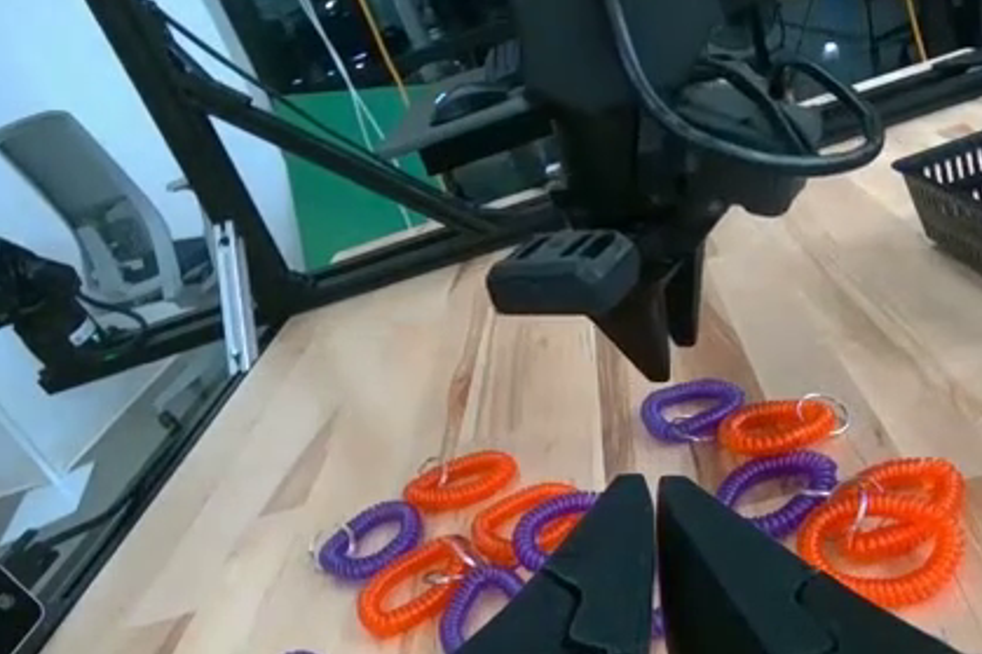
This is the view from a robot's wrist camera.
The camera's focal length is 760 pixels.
Where is the purple keychain at (687,430) relative to the orange spring keychain at (448,488) in the image, left or right?
Answer: Right.
is the purple keychain at (687,430) less than 30 millimetres across
(Y/N)
Answer: N.
